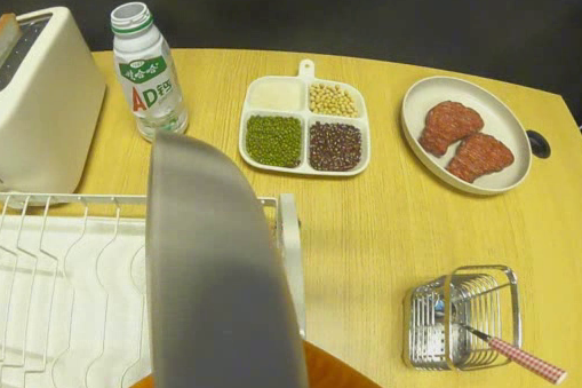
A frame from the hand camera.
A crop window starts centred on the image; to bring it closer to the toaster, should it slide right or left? left
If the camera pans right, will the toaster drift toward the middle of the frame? no
